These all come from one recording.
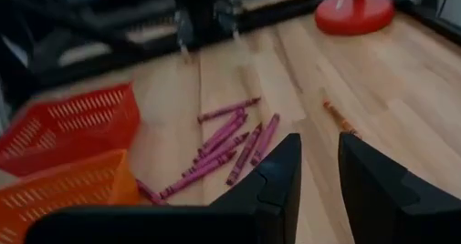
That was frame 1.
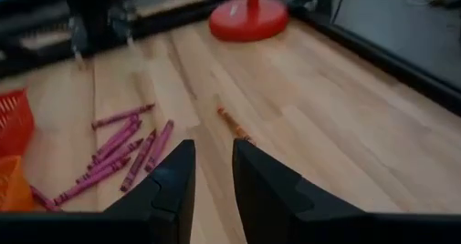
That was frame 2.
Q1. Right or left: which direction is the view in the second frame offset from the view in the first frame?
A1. right

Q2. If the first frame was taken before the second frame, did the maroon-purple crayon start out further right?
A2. yes

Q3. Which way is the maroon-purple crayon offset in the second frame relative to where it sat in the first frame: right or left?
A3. left

